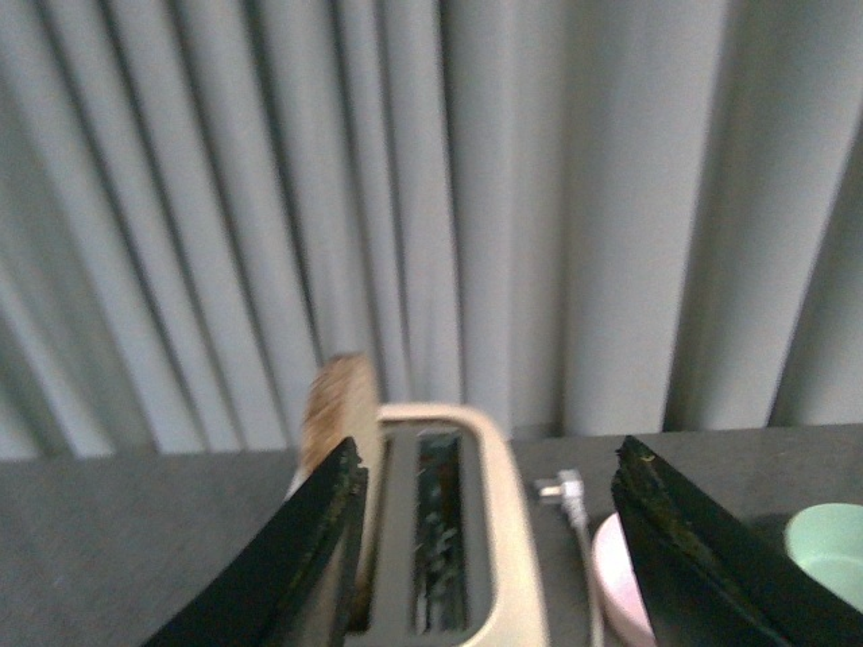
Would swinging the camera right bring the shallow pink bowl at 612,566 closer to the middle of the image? yes
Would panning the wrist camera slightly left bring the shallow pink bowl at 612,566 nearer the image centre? no
